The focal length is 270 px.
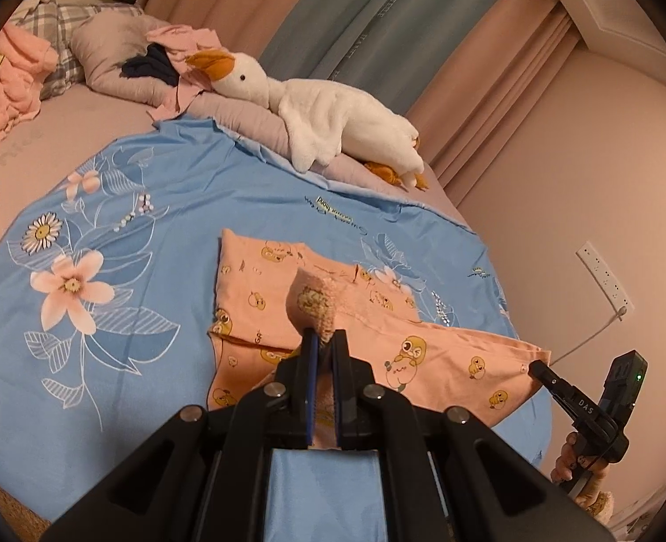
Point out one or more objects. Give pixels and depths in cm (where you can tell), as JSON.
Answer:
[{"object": "power strip", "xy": [605, 276]}, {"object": "blue floral sheet", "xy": [128, 228], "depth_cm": 26.4}, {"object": "white plush goose", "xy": [327, 113], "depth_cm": 62.9}, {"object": "pillows", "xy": [115, 59]}]

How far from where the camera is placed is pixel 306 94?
2.086 ft

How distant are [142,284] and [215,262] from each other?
4.04 inches

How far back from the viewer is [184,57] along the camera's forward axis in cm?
45.3

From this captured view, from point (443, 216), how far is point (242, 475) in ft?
3.02

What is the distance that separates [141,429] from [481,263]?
102.1cm

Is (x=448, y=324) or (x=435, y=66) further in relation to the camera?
(x=435, y=66)

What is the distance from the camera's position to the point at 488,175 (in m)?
1.53

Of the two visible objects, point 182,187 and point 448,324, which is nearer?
point 182,187

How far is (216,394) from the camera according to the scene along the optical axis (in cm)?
21.3

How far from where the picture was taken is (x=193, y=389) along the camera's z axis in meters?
0.20

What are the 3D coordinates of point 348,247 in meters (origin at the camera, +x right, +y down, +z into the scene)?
(0.031, -0.045, 0.530)

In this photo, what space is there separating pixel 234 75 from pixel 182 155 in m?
0.31

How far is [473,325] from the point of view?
0.61m

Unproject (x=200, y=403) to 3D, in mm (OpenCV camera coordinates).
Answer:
(-117, 117, 200)

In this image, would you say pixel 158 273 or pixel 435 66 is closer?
pixel 158 273

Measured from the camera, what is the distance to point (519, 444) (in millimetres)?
390

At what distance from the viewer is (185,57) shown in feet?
1.48
